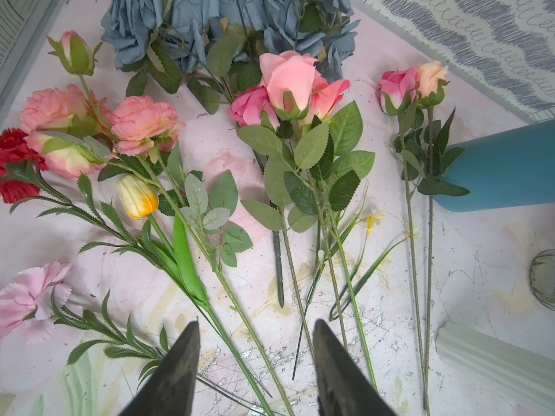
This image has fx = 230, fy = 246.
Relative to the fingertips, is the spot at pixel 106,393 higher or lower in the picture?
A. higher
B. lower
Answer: B
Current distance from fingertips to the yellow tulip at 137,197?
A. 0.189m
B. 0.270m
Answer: A
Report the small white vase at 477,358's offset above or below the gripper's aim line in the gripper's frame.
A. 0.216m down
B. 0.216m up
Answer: A
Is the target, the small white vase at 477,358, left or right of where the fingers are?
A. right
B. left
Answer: A
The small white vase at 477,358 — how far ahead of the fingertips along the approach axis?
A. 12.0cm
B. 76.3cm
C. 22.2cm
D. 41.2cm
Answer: A
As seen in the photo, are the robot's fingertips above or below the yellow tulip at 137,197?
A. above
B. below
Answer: B
